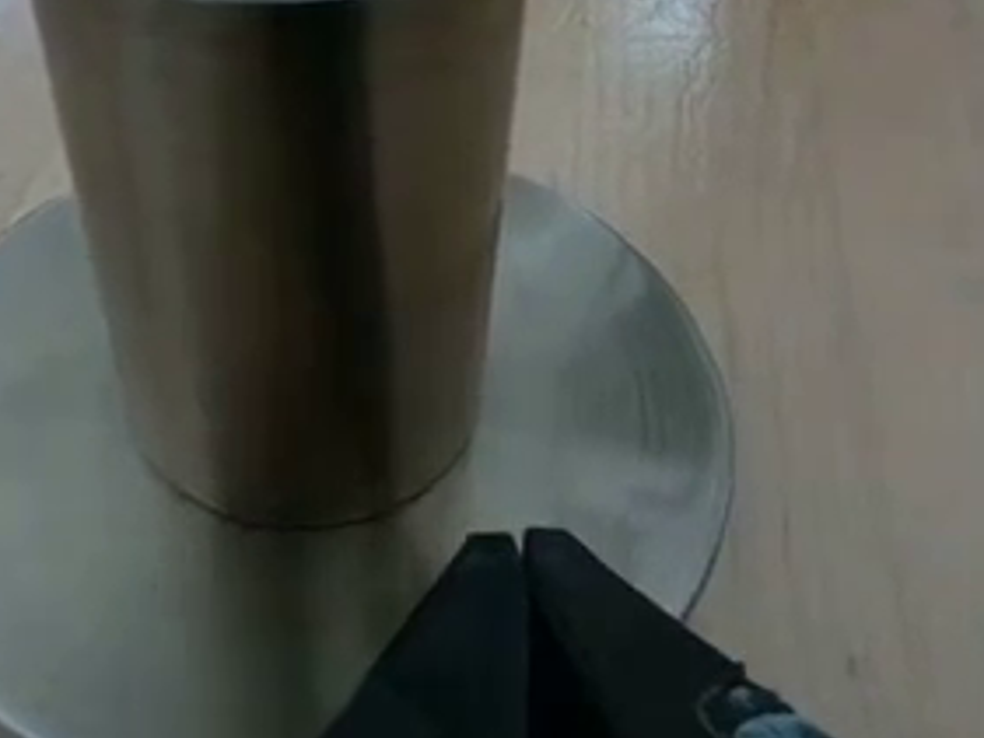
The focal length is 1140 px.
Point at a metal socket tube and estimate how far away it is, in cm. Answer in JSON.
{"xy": [281, 113], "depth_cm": 8.5}
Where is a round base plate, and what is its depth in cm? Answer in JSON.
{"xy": [155, 638], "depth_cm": 11.7}
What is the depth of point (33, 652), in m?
0.115
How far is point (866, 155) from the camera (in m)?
0.194
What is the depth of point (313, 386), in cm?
10.9
